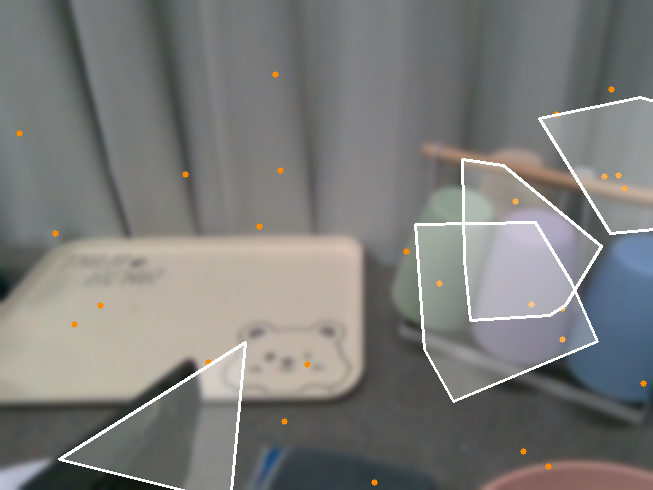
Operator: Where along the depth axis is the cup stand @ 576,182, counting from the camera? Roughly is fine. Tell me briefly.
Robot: The camera sees the cup stand @ 576,182 at a depth of 18 inches.
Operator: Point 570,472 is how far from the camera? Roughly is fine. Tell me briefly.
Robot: Seen from the camera, point 570,472 lies at a depth of 11 inches.
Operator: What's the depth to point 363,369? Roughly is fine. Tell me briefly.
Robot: Measured from the camera, point 363,369 is 20 inches away.
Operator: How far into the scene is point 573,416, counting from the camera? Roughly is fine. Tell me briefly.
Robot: The camera is separated from point 573,416 by 17 inches.
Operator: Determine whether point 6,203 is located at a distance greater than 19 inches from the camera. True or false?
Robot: True
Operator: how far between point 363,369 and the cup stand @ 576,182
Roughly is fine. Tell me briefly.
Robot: The distance of point 363,369 from the cup stand @ 576,182 is about 10 inches.
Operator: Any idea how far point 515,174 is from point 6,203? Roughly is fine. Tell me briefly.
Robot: As the crow flies, point 515,174 to point 6,203 is 24 inches.
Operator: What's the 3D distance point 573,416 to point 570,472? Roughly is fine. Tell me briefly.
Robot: The real-world distance between point 573,416 and point 570,472 is approximately 7 inches.
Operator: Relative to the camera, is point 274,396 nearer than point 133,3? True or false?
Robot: True
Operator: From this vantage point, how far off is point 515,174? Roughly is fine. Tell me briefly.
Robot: The z-distance from the camera to point 515,174 is 19 inches.
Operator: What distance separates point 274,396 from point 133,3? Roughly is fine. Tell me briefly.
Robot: Straight-line distance, point 274,396 to point 133,3: 16 inches.
